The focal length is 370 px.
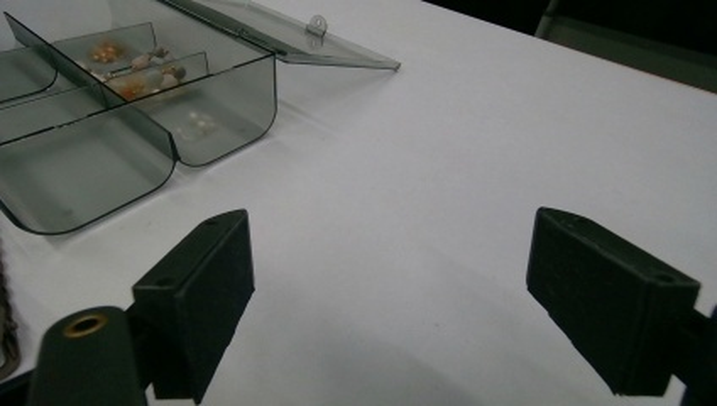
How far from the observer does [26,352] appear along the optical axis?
0.11 m

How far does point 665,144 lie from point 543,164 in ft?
0.34

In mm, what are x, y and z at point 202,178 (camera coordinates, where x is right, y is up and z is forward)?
(-75, 12, 176)

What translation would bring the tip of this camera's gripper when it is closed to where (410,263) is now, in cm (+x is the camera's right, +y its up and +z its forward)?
(1.3, -1.8, 4.0)

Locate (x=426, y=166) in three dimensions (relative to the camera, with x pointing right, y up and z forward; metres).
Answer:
(0.038, 0.020, 0.201)

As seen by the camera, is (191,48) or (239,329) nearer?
(239,329)

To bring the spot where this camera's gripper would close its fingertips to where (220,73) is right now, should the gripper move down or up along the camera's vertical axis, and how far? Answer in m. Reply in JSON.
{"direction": "up", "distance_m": 0.063}

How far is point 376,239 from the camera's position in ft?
0.52

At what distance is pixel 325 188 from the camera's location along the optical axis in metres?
0.18

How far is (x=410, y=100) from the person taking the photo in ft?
0.83

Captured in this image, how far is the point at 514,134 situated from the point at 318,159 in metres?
0.13

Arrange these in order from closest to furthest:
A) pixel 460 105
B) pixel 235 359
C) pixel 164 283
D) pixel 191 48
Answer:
pixel 164 283, pixel 235 359, pixel 191 48, pixel 460 105

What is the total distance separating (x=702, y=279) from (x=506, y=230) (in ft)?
0.28

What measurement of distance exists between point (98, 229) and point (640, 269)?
17.7 cm

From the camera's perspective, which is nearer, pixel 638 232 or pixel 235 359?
pixel 235 359

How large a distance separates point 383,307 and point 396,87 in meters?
0.18

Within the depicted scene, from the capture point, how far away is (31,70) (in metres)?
0.20

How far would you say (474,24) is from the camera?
0.38 m

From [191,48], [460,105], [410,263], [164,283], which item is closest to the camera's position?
[164,283]

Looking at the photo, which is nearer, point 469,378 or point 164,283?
point 164,283

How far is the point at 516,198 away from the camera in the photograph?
0.19 m

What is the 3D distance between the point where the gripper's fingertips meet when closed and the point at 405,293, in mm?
42

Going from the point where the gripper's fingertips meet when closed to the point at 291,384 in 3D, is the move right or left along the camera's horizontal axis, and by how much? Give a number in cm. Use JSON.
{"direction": "left", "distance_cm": 2.9}

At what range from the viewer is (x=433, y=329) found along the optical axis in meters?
0.13

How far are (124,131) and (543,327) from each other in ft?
0.57

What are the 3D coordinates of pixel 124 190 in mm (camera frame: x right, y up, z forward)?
(-97, 5, 152)

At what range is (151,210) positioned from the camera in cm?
15.8
